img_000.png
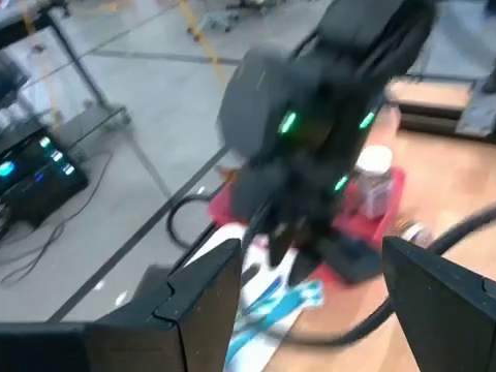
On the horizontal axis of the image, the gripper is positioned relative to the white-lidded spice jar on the left.
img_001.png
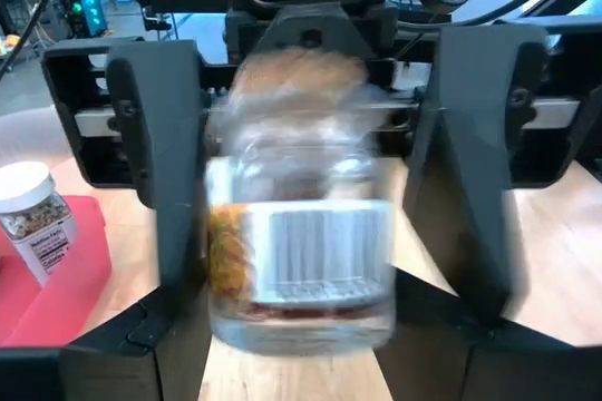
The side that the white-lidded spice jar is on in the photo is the left.
